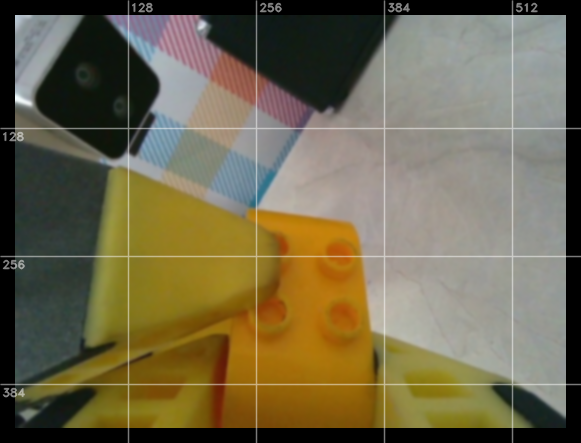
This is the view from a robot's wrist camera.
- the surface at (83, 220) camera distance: 0.065 metres
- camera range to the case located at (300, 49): 0.422 metres
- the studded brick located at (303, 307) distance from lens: 0.078 metres
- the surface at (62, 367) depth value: 0.058 metres
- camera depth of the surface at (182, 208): 0.071 metres
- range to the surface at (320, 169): 0.468 metres
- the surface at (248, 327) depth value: 0.073 metres
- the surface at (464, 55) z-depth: 0.319 metres
